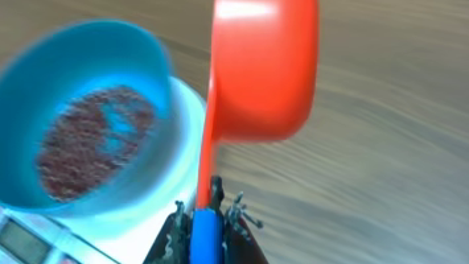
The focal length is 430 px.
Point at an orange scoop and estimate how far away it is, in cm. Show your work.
Position in the image: (264, 40)
Endpoints: (210, 78), (314, 87)
Span in pixels = √((314 − 210)² + (87 − 78)²) = 104 px
Actual span ≈ 3.0 cm
Depth = focal length × actual span / span in pixels = 430 × 3.0 / 104 = 12.4 cm
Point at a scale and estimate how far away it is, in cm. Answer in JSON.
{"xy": [65, 260], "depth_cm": 34.2}
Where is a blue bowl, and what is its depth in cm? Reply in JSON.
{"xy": [99, 54], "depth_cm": 39.1}
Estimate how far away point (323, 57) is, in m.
0.422
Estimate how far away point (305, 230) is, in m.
0.331
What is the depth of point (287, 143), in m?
0.378
